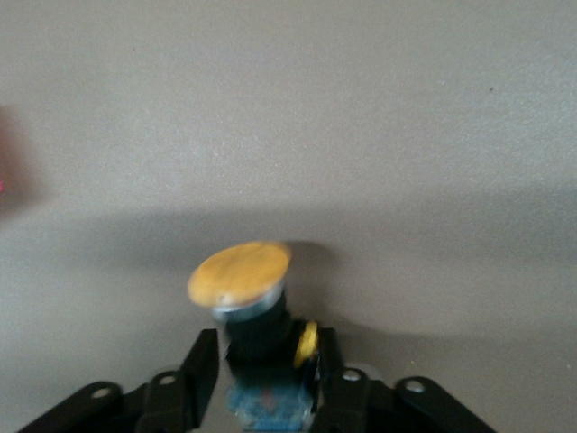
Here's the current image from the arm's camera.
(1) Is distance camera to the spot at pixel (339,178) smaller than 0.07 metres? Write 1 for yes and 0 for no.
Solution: 0
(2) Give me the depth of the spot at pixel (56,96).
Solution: 185 millimetres.
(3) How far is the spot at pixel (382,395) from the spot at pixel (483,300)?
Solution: 63 millimetres.
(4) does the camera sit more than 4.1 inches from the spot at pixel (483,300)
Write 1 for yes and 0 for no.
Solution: 1
